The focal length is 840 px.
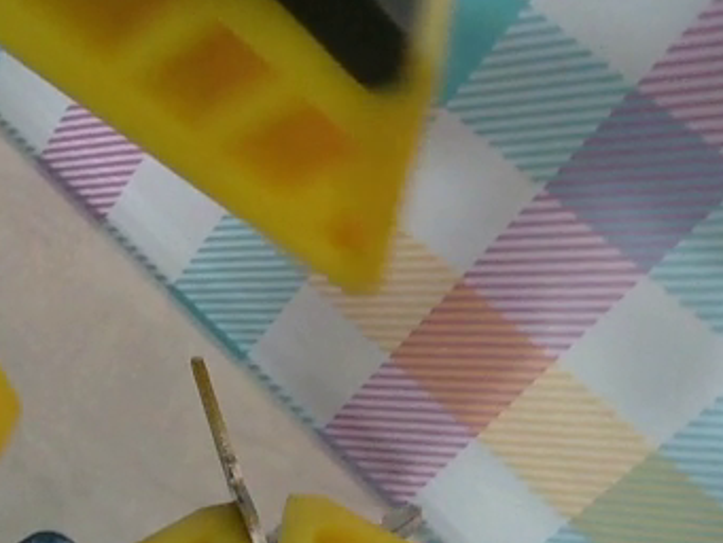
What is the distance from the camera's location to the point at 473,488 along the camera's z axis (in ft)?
2.163

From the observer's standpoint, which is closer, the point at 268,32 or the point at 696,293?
the point at 268,32

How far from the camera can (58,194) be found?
0.682 meters

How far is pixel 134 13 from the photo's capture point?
62 millimetres

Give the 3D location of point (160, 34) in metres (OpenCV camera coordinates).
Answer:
(-0.016, -0.019, 0.064)

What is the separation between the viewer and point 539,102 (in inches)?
22.78

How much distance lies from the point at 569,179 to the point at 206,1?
0.549 meters

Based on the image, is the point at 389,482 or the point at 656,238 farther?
the point at 389,482

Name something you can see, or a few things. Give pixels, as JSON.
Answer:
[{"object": "key", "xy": [225, 459]}]

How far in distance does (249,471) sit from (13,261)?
22.8 centimetres

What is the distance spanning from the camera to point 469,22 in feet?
1.902

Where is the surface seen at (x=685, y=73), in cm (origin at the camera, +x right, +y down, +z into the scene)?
(20.1, -12.5, 54.6)

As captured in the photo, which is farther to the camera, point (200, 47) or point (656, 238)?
point (656, 238)

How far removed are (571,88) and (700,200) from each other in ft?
0.356

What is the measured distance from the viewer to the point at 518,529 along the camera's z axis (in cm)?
65.5

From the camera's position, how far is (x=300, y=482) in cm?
61.0

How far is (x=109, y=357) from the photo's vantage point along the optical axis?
1.887 feet

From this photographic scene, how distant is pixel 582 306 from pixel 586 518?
0.159 meters
